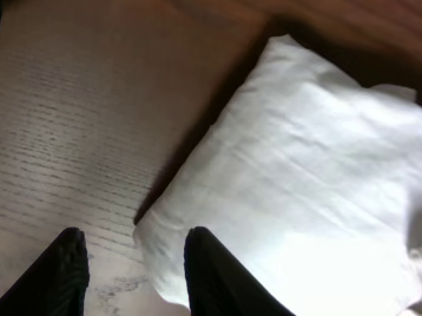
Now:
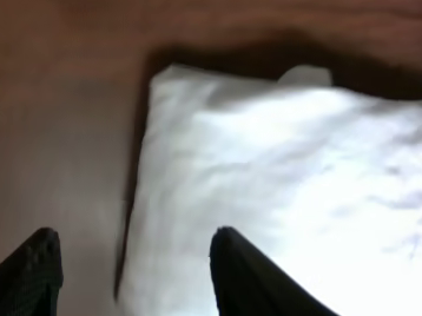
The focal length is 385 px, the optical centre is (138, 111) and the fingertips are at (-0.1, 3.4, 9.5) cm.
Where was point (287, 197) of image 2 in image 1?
[352, 189]
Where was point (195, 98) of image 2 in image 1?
[309, 70]
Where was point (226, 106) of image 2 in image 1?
[333, 89]
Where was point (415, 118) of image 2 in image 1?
out of view
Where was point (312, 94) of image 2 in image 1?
[414, 111]
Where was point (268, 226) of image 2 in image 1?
[324, 207]
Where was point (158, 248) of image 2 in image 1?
[214, 188]
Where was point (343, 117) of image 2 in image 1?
out of view
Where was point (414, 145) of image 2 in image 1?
out of view
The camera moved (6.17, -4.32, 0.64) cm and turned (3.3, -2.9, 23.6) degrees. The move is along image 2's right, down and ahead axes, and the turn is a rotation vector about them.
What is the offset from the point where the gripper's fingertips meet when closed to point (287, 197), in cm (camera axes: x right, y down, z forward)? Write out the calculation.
In image 1: (352, 189)
Lens distortion: small
With the camera's turn undone = (352, 189) rotated by (-3.3, 2.9, -23.6) degrees = (398, 114)
Parallax in x = 398 - 287 = 111 px
Pixels from centre = 398 - 138 = 260 px
Depth = (focal length × move right - pixels from centre × move ahead) / parallax = (385 × 6.17 - 260 × 0.64) / 111 = (2375.45 - 166.4) / 111 = 2209.05 / 111 = 19.9 cm
Right of the camera = (x - centre x) × depth / focal length = (287 - 138) × 19.9 / 385 = 7.7 cm
Down from the camera = (y - centre y) × depth / focal length = (197 - 111) × 19.9 / 385 = 4.4 cm
Offset = (right, down, depth) - fingertips = (7.7, 4.4, 19.9) - (-0.1, 3.4, 9.5) = (7.8, 1.0, 10.4) cm
If I closed now, would that point be between the fingertips? no
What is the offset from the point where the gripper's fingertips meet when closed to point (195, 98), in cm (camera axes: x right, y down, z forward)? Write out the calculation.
In image 1: (309, 70)
Lens distortion: small
With the camera's turn undone = (309, 70) rotated by (-3.3, 2.9, -23.6) degrees = (304, 21)
Parallax in x = 304 - 195 = 109 px
Pixels from centre = 304 - 138 = 166 px
Depth = (focal length × move right - pixels from centre × move ahead) / parallax = (385 × 6.17 - 166 × 0.64) / 109 = (2375.45 - 106.24) / 109 = 2269.21 / 109 = 20.8 cm
Right of the camera = (x - centre x) × depth / focal length = (195 - 138) × 20.8 / 385 = 3.1 cm
Down from the camera = (y - centre y) × depth / focal length = (98 - 111) × 20.8 / 385 = -0.7 cm
Offset = (right, down, depth) - fingertips = (3.1, -0.7, 20.8) - (-0.1, 3.4, 9.5) = (3.2, -4.1, 11.3) cm
If I closed now, would that point be between the fingertips? no
